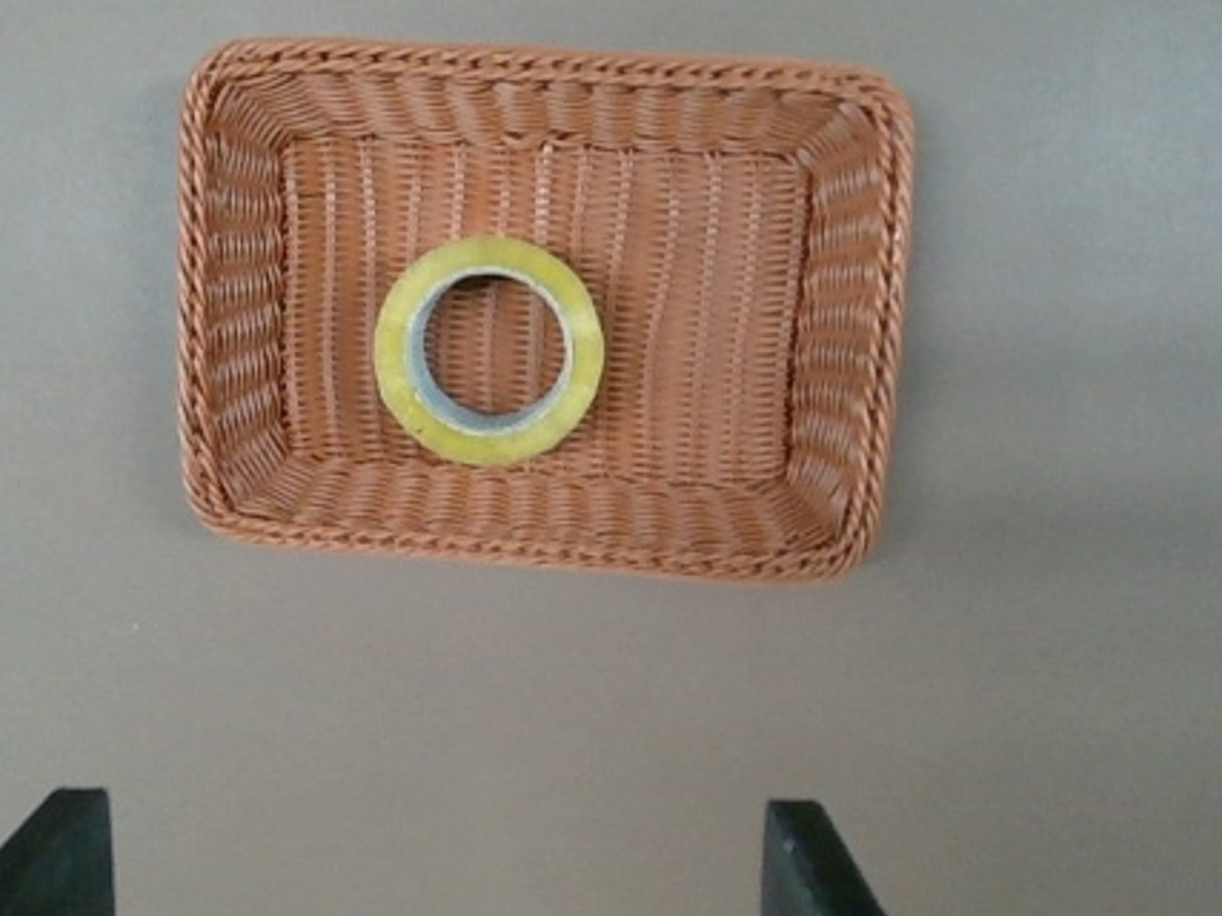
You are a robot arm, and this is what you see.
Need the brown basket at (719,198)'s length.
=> My estimate is 34.4 centimetres.
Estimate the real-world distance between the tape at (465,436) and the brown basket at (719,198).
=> About 18.0 centimetres, straight-line.
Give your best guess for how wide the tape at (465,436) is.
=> It measures about 11.0 centimetres.
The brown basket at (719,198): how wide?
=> Close to 24.4 centimetres.
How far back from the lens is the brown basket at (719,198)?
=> The depth is 57.0 centimetres.
